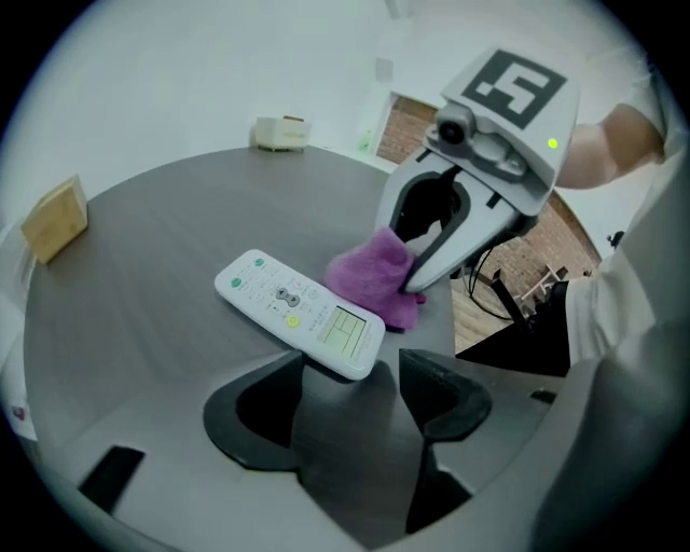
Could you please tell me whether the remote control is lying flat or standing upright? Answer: Lying flat
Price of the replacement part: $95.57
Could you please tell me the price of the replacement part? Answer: $95.57
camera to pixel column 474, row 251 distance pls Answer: 8.7 cm.
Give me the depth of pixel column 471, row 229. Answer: Somewhere near 8.9 cm.
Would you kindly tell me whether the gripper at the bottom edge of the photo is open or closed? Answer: The gripper at the bottom edge is open.
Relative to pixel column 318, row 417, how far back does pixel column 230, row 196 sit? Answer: Pixel column 230, row 196 sits 14.0 cm further back.
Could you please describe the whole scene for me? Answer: A grey table holds a white remote control, with a second gripper bearing a black-and-white marker pinching a purple cloth beside it. Two pale, boxy objects sit near the table's far and left edges. A person's arm is visible on the right, and there are white walls and an area of brick in the background.
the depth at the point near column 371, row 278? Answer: 10.2 cm.
